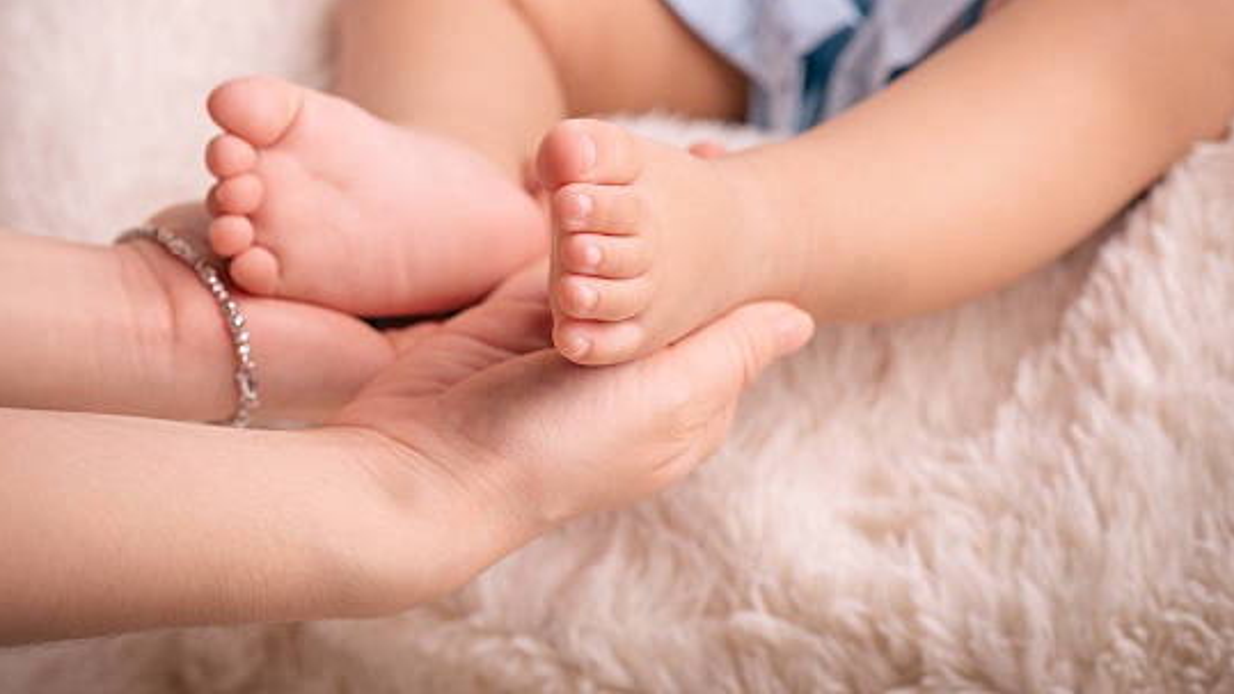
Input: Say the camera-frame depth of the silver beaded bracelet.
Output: 0.400 m.
